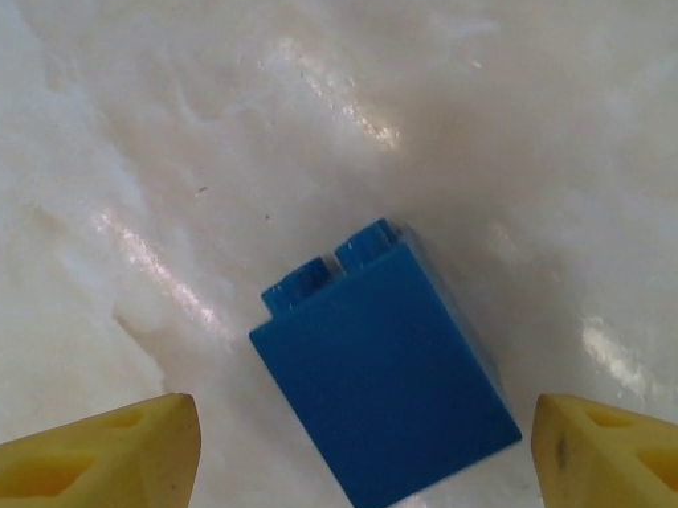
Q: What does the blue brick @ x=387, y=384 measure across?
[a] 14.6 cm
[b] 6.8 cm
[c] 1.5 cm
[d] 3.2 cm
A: d
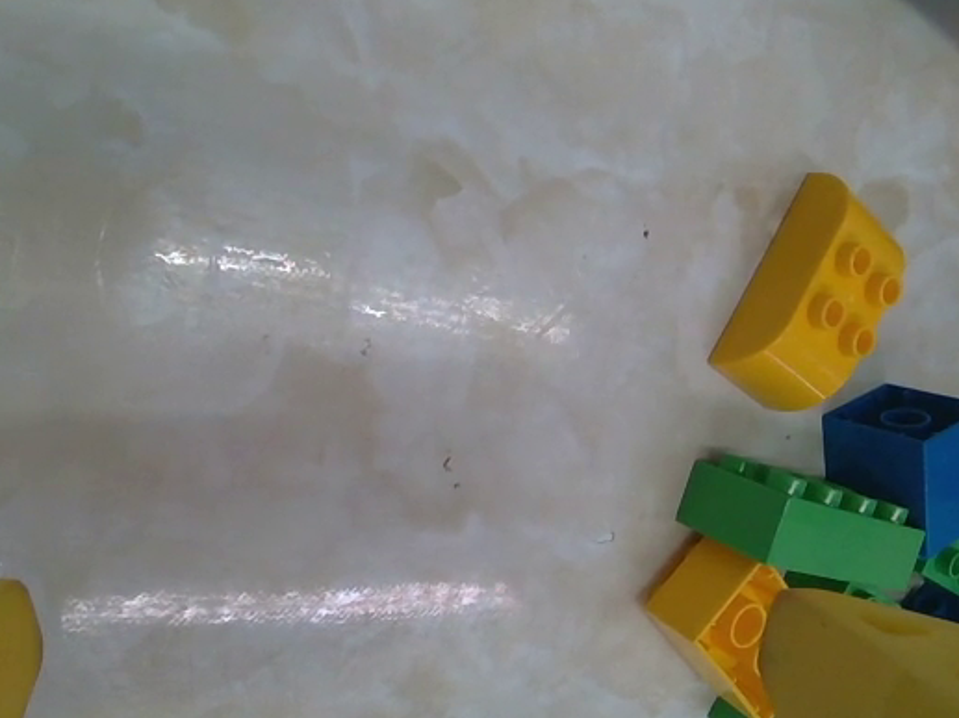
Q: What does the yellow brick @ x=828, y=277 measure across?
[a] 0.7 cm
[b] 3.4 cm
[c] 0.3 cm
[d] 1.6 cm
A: b
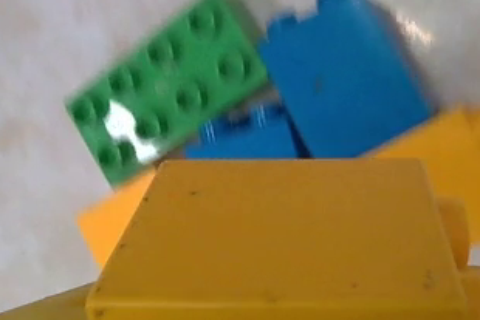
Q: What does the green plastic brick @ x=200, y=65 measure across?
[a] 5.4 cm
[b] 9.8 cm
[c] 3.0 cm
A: c
